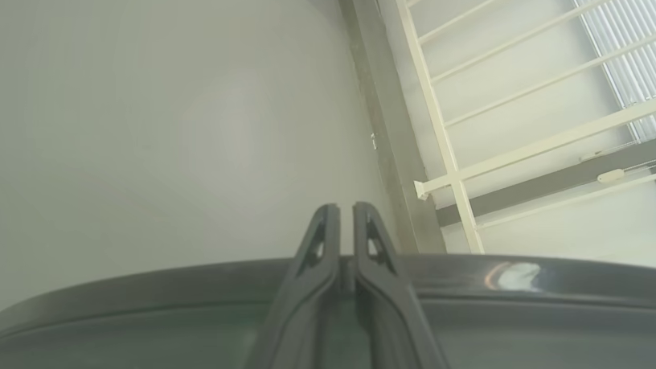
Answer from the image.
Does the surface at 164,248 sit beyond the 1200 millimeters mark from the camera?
No
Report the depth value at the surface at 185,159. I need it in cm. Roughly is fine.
~78 centimeters
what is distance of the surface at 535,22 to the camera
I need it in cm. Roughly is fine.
~119 centimeters
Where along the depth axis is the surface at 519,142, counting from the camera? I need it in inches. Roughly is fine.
~47 inches
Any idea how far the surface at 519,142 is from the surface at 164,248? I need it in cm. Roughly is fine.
~105 centimeters
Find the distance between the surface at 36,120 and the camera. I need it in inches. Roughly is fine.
~23 inches
